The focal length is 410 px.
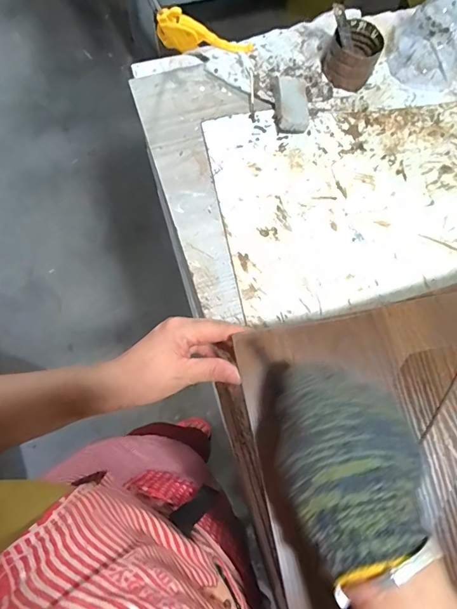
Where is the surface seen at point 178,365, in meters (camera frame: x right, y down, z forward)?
(-0.042, 0.050, 0.336)

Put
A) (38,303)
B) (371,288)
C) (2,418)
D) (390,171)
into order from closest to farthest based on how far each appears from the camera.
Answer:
1. (2,418)
2. (371,288)
3. (390,171)
4. (38,303)

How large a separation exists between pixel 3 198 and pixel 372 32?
57.31 inches

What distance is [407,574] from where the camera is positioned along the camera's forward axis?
201 millimetres

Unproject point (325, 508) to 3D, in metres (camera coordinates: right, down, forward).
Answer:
(0.054, 0.112, 0.223)

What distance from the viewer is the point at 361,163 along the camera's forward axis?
517mm

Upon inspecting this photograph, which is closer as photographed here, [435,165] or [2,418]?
[2,418]

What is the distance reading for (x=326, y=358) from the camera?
0.33m

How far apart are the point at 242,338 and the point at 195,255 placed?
0.18m

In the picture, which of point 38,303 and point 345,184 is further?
point 38,303

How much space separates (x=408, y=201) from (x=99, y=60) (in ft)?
5.72

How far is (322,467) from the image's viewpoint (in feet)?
0.76

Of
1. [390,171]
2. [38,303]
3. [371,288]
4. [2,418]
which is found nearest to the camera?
[2,418]

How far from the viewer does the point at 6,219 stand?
1.52m

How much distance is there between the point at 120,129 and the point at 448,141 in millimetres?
1311

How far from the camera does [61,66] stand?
1.74 metres

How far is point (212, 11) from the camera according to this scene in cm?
144.2

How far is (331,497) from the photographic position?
224 mm

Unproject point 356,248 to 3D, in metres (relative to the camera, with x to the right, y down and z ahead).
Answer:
(0.152, -0.066, 0.482)

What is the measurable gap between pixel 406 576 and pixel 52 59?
6.886 feet

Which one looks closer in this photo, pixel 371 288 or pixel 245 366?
pixel 245 366

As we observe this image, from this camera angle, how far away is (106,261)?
1.50m

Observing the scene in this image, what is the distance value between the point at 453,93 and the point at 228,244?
381mm
